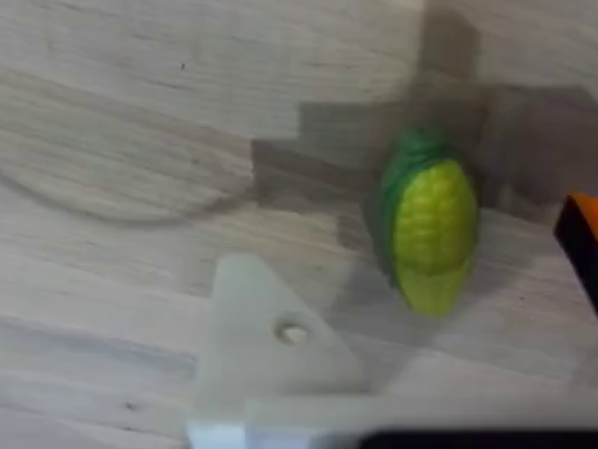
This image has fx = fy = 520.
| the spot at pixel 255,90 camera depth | 19 centimetres |
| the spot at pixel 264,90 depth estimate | 19 centimetres |
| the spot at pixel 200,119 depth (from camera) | 19 centimetres |
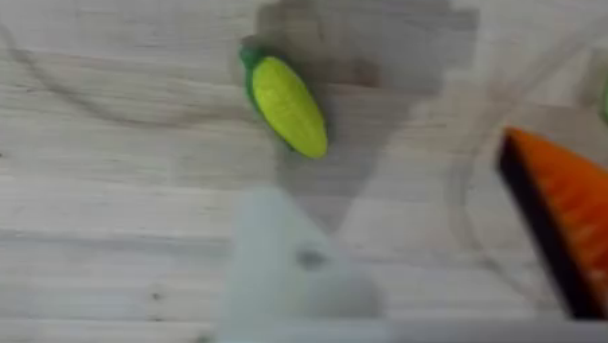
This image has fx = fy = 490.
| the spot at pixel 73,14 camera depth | 30 centimetres |
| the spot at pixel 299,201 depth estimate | 37 centimetres |
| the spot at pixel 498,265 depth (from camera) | 41 centimetres |
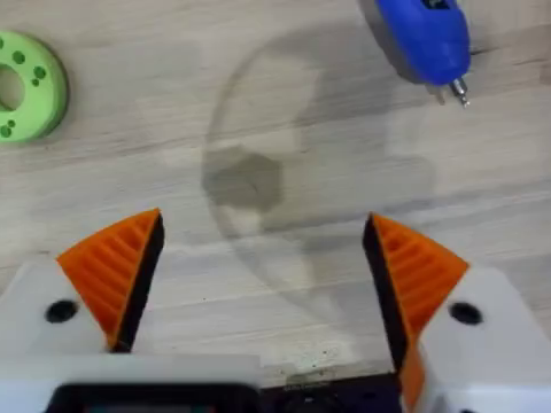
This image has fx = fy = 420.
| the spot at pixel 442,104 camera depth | 35 centimetres |
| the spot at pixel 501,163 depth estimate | 37 centimetres |
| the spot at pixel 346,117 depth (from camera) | 35 centimetres |
